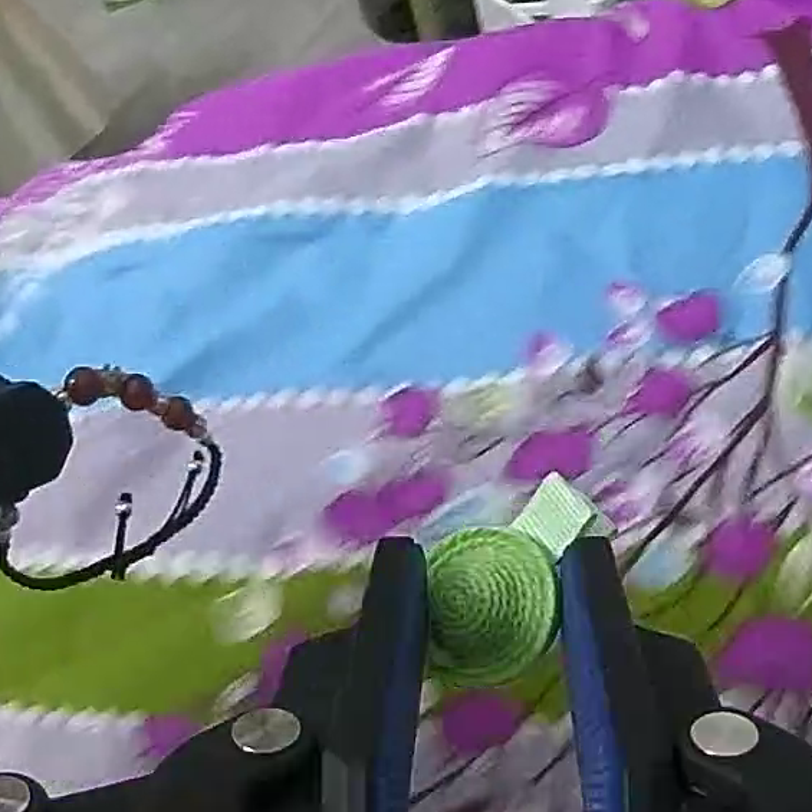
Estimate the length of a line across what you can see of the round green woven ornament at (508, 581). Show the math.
Real size ≈ 2.0 cm
Edge pixels: (478, 528), (549, 650)
Size in pixels = √((549 − 478)² + (650 − 528)²) = 141 px
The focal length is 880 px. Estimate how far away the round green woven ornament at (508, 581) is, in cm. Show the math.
Depth = focal length × real size ÷ size in pixels = 880 × 2.0 ÷ 141 = 12.5 cm
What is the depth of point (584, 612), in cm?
10.7
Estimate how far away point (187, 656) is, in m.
0.217
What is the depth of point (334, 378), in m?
0.264
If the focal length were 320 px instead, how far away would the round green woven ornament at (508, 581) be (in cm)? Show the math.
Depth = focal length × real size ÷ size in pixels = 320 × 2.0 ÷ 141 = 4.5 cm
